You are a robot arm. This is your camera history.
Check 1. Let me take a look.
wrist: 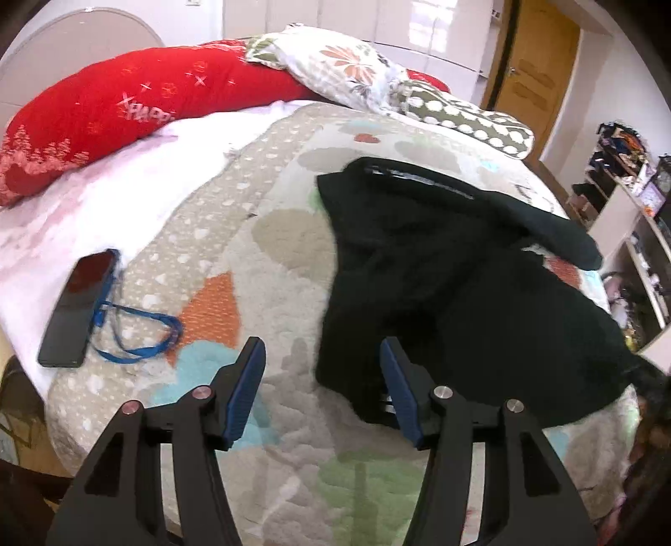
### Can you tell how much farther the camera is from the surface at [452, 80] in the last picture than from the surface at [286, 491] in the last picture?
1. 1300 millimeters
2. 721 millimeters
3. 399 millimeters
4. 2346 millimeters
1. 1300 millimeters

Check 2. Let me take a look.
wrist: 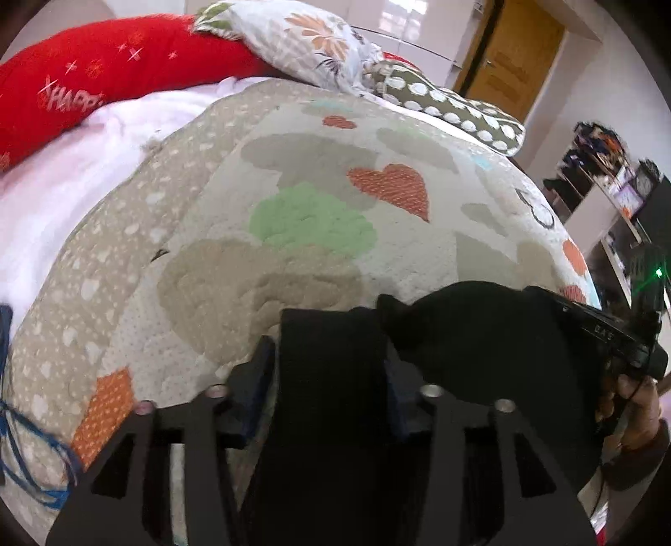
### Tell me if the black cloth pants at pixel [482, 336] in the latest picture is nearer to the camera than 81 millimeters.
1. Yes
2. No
2. No

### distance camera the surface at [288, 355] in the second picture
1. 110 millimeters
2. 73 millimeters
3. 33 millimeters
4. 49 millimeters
1. 110 millimeters

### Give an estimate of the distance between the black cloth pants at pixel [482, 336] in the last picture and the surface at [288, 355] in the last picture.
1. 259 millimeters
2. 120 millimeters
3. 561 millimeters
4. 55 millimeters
2. 120 millimeters

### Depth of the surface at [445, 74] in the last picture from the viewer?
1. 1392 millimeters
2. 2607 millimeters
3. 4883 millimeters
1. 1392 millimeters

